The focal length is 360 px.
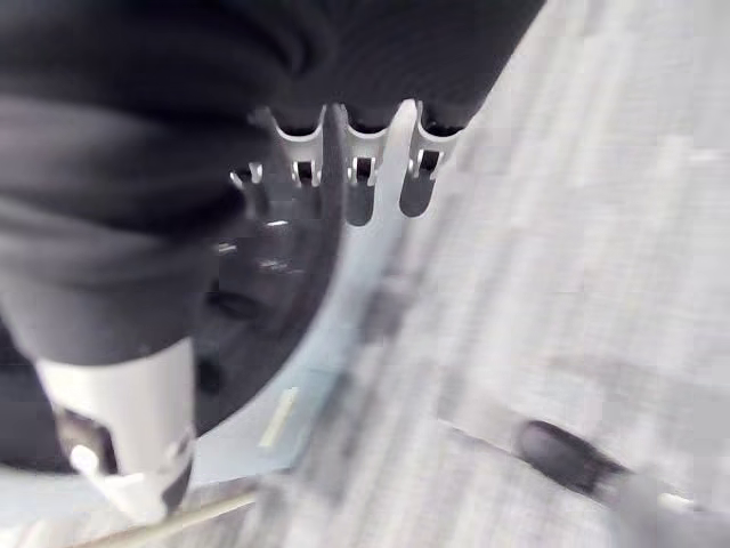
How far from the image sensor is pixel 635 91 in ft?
2.319

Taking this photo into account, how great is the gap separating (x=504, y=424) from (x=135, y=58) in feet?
2.197

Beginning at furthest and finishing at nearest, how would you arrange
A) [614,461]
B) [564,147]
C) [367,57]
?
[564,147] → [614,461] → [367,57]

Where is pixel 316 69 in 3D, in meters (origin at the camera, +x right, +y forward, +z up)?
(-0.007, 0.064, 0.040)

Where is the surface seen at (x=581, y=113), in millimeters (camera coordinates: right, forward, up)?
(462, 738, 373)

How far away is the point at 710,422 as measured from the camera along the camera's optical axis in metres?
0.498

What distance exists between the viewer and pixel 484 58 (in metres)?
0.075

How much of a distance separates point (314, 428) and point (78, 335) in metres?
0.739

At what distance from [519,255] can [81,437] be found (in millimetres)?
722

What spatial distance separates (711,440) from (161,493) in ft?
2.272

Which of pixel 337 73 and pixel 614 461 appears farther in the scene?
pixel 614 461

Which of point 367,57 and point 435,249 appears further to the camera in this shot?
point 435,249

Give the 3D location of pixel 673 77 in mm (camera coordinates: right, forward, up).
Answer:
(615, 687, 423)

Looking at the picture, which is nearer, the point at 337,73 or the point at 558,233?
the point at 337,73

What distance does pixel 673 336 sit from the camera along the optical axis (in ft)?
1.801

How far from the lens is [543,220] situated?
0.690 meters

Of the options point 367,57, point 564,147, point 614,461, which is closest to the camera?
point 367,57

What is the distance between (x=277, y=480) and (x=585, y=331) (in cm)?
65.2

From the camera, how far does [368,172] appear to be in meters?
0.159

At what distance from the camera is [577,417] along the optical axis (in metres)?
0.563

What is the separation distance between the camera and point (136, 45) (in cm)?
4.4

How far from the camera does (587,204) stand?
0.667 meters

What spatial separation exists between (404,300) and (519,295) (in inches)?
8.72
